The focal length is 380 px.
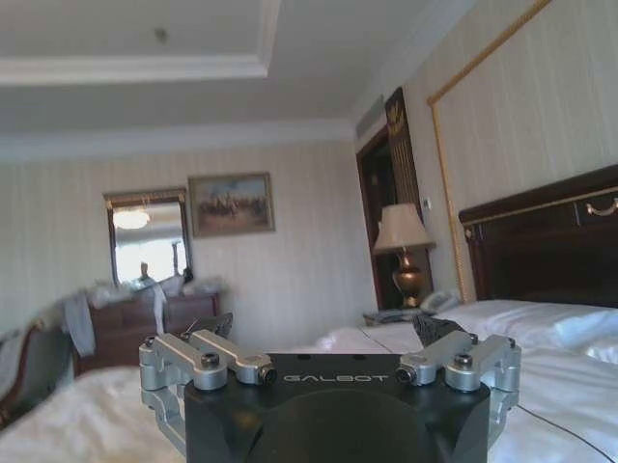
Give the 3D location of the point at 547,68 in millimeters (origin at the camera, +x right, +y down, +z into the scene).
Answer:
(1062, -733, 1637)

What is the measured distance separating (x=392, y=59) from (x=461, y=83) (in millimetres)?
874

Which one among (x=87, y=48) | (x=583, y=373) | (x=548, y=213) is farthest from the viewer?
(x=87, y=48)

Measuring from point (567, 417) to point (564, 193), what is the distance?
1224 millimetres

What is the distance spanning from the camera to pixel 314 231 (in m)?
3.915

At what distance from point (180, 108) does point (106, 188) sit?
1072 millimetres

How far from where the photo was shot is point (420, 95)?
8.761ft

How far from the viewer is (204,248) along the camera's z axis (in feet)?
12.106

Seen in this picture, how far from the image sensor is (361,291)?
392.9cm

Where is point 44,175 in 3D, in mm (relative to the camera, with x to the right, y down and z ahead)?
(-2423, -560, 3491)

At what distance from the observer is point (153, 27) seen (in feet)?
7.941

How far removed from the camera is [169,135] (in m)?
3.745

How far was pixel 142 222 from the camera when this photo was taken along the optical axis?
3.572 metres

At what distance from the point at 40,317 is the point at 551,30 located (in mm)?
3522

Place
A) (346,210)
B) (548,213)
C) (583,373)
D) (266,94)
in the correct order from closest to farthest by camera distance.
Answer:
(583,373), (548,213), (266,94), (346,210)

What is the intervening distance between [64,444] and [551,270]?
6.197 ft

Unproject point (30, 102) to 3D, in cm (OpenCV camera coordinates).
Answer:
(-211.0, -102.0, 287.7)

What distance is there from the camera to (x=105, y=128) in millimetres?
3506

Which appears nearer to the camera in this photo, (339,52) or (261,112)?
(339,52)

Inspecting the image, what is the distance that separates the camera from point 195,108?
3.355m

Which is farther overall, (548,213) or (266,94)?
(266,94)

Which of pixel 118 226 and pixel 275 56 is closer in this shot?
pixel 275 56

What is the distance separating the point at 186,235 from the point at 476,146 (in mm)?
2643
